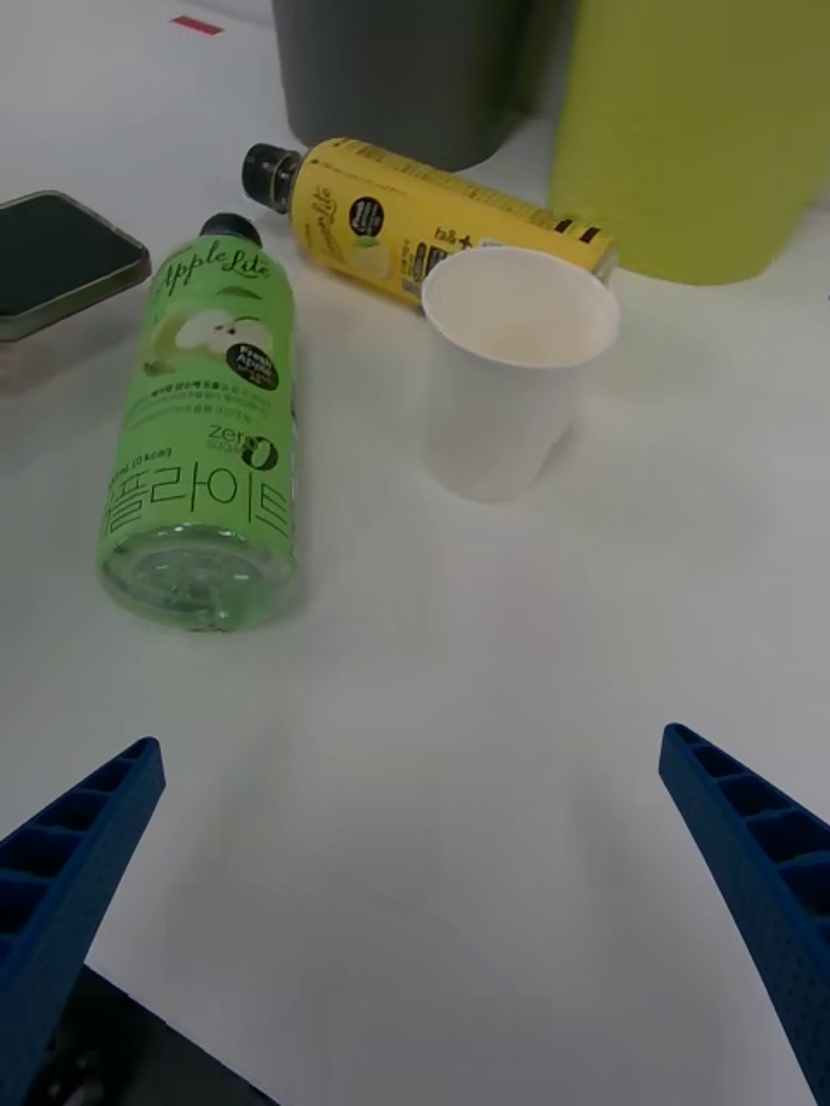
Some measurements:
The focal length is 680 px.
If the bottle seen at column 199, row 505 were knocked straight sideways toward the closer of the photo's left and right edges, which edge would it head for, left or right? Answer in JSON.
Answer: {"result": "left"}
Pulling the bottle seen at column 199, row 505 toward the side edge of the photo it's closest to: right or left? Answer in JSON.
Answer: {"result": "left"}
